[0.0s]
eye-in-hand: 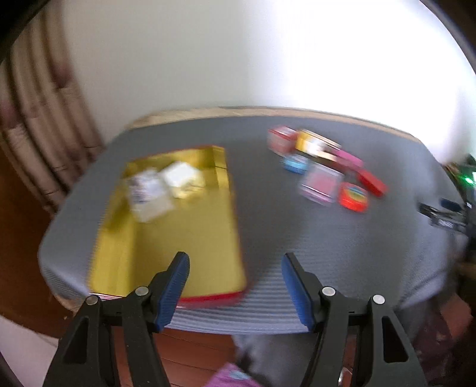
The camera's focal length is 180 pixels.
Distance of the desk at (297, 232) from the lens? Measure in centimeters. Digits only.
24.7
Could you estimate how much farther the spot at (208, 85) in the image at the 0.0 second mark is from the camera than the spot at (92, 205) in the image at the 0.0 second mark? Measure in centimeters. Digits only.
21.4
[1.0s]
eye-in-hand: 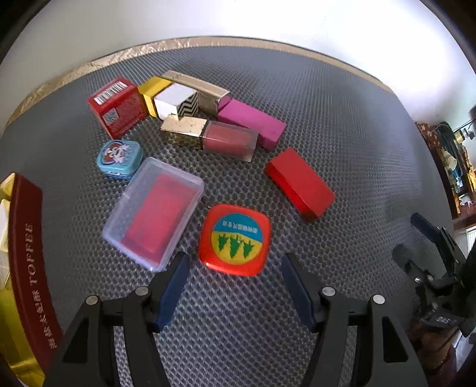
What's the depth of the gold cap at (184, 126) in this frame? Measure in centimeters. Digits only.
15.3
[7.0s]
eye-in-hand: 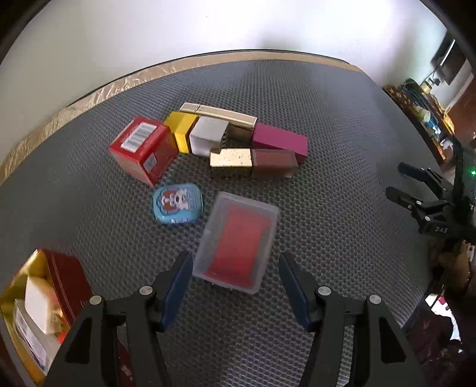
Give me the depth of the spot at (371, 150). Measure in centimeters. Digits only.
21.7
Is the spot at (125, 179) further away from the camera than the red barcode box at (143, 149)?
Yes
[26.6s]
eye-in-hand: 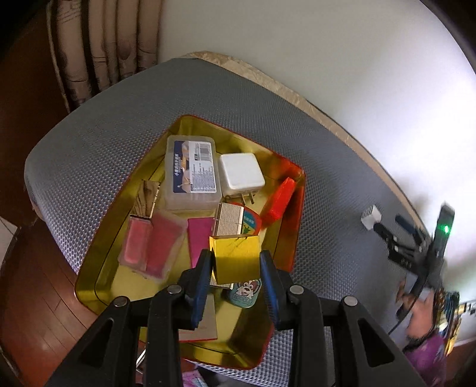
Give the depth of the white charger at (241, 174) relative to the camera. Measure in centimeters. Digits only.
20.9
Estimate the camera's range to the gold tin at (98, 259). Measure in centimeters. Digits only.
13.9
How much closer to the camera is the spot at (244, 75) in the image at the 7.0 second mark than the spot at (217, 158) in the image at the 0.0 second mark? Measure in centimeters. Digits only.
7.4
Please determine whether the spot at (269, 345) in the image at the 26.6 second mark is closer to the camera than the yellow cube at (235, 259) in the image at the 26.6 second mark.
No
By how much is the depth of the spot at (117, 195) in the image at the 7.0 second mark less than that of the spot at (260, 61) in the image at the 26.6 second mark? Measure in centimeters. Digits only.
24.9
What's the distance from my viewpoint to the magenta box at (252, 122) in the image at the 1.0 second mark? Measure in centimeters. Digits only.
16.6
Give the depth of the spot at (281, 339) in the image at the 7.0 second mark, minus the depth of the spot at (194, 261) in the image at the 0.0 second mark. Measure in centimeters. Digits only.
-9.7
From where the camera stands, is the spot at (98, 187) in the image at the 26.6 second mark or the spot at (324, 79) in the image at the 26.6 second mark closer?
spot at (98, 187) in the image at the 26.6 second mark
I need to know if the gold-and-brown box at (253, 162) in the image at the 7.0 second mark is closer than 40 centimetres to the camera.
Yes
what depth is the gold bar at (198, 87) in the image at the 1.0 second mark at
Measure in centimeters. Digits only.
16.2
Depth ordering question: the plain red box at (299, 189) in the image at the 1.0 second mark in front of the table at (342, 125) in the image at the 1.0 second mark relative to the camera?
Yes
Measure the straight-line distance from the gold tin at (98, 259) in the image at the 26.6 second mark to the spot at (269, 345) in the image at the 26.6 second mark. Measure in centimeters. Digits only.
21.4
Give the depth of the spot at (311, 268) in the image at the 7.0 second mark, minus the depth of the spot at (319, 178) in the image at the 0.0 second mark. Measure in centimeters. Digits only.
-13.3
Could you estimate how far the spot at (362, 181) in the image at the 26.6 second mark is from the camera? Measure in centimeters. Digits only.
33.7
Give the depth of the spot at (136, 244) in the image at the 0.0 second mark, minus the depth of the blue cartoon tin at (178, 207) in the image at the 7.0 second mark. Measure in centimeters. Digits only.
9.0
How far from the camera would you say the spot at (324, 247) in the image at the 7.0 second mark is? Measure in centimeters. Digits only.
16.2
